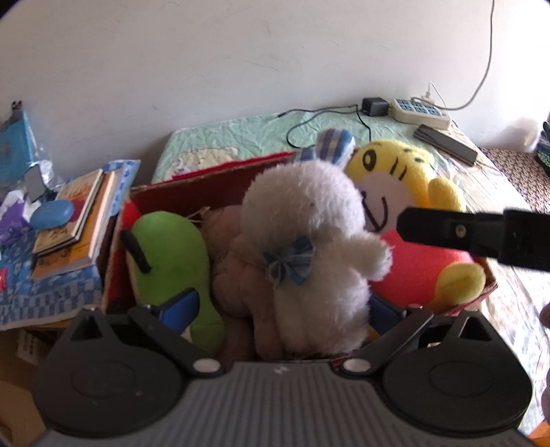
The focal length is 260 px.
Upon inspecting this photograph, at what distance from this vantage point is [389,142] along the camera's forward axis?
194 millimetres

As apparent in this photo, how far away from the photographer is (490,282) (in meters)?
0.144

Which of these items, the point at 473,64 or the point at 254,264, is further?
the point at 473,64

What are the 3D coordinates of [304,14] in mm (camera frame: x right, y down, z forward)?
(46, -473, 419)

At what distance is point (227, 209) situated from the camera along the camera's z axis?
231 millimetres

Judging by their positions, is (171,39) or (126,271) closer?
(126,271)

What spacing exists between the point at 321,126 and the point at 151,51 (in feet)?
1.422

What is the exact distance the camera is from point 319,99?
1.938ft

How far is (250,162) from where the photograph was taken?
9.51 inches

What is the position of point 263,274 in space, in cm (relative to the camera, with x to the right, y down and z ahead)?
(-1.4, 3.3, 18.4)

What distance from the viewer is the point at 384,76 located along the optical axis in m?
0.555

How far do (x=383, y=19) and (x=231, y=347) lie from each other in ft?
2.331

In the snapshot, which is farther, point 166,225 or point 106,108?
point 106,108

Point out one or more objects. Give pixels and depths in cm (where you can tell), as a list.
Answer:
- white rabbit (309,241): 13.8 cm
- red cardboard box (193,193): 24.3 cm
- blue case (52,213)
- green plush (168,248): 17.7 cm
- brown plush (234,272): 19.3 cm

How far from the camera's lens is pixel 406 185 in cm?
17.6

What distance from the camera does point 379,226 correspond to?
0.193m

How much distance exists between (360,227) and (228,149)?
415mm

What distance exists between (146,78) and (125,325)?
600mm
